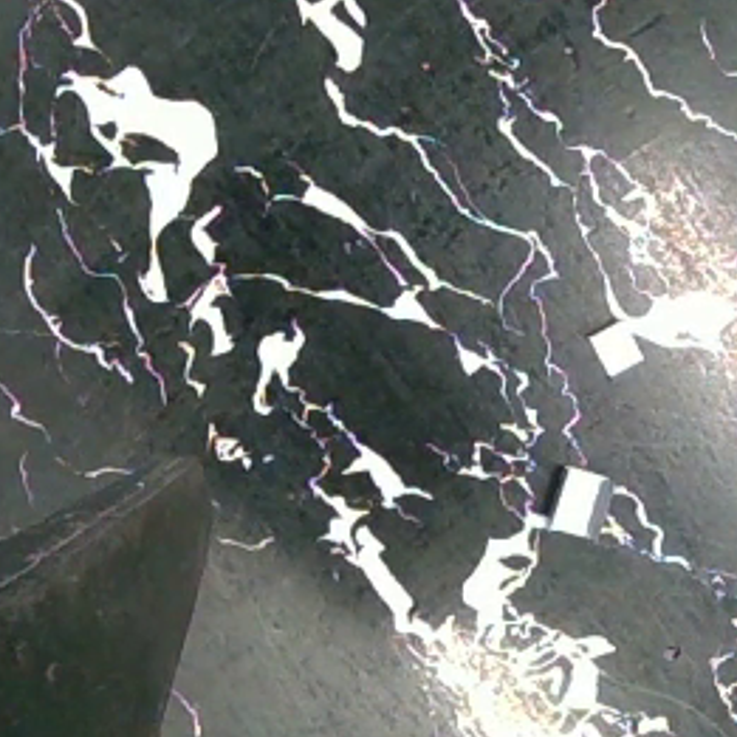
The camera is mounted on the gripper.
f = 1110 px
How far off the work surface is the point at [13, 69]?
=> 0.000 meters
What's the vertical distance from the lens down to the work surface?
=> 0.278 meters
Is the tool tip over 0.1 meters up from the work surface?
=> yes
